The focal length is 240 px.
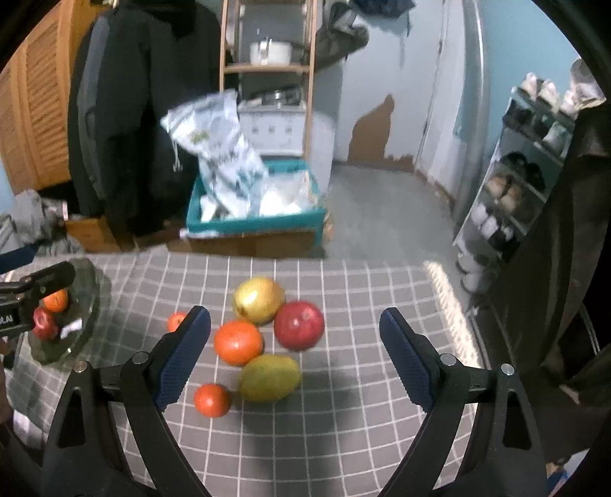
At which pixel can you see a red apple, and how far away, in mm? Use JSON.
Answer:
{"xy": [299, 325], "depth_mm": 292}

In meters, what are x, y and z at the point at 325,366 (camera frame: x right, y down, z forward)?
(0.044, 0.170, 0.306)

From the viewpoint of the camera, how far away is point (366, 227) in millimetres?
1125

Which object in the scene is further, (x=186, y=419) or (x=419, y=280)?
(x=419, y=280)

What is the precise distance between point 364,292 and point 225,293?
9.21 inches

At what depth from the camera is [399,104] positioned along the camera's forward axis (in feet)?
4.32

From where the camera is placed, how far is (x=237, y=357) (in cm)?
26.8

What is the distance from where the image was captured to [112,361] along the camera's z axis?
243 millimetres

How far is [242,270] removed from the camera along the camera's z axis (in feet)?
1.31

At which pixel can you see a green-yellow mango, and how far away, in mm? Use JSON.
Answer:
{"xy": [270, 377], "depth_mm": 239}

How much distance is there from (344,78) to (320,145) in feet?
2.07

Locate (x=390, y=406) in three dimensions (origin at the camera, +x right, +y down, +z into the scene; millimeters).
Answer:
(131, 220, 252)

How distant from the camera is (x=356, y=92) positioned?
1281mm

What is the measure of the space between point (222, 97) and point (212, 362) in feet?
2.04

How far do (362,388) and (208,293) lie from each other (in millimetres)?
285

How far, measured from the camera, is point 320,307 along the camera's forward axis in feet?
1.22

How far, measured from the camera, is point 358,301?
378mm

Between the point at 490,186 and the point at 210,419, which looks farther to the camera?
the point at 490,186

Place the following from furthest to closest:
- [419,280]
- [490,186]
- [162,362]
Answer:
[490,186] → [419,280] → [162,362]

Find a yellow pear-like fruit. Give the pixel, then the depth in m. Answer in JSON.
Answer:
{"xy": [259, 300], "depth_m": 0.308}
